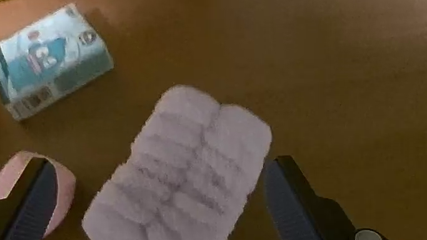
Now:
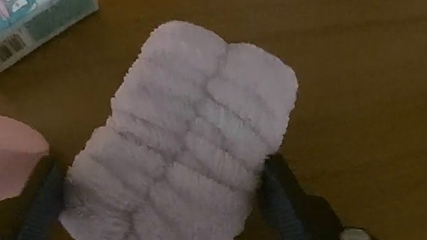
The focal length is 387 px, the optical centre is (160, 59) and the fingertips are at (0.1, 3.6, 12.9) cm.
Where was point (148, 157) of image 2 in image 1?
[158, 186]
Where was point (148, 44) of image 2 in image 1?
[160, 103]
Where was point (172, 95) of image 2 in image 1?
[177, 142]
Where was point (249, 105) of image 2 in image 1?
[234, 150]
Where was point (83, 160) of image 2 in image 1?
[108, 187]
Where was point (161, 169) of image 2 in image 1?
[168, 196]
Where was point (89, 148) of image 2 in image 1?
[114, 179]
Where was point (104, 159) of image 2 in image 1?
[125, 187]
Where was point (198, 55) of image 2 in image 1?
[197, 113]
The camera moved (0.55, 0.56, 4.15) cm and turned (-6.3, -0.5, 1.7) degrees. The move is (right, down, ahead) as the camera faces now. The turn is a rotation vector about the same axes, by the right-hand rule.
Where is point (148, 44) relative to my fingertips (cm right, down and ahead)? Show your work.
Match in image 1: (160, 103)
Lens distortion: small
Corrected for the turn = (160, 103) rotated by (6.3, 0.5, -1.7) degrees = (164, 60)
Parallax in x = 164 - 148 = 16 px
Pixels from centre = 164 - 160 = 4 px
Depth = (focal length × move right - pixels from centre × move ahead) / parallax = (387 × 0.55 - 4 × 4.15) / 16 = (212.85 - 16.6) / 16 = 196.25 / 16 = 12.3 cm
Right of the camera = (x - centre x) × depth / focal length = (148 - 160) × 12.3 / 387 = -0.4 cm
Down from the camera = (y - centre y) × depth / focal length = (44 - 59) × 12.3 / 387 = -0.5 cm
Offset = (right, down, depth) - fingertips = (-0.4, -0.5, 12.3) - (0.1, 3.6, 12.9) = (-0.5, -4.1, -0.6) cm
Between the fingers? no
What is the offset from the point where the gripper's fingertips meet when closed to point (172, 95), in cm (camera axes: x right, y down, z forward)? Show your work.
Match in image 1: (177, 142)
Lens distortion: small
Corrected for the turn = (177, 142) rotated by (6.3, 0.5, -1.7) degrees = (182, 98)
Parallax in x = 182 - 172 = 10 px
Pixels from centre = 182 - 160 = 22 px
Depth = (focal length × move right - pixels from centre × move ahead) / parallax = (387 × 0.55 - 22 × 4.15) / 10 = (212.85 - 91.3) / 10 = 121.55 / 10 = 12.2 cm
Right of the camera = (x - centre x) × depth / focal length = (172 - 160) × 12.2 / 387 = 0.4 cm
Down from the camera = (y - centre y) × depth / focal length = (95 - 59) × 12.2 / 387 = 1.1 cm
Offset = (right, down, depth) - fingertips = (0.4, 1.1, 12.2) - (0.1, 3.6, 12.9) = (0.3, -2.5, -0.7) cm
Between the fingers? no
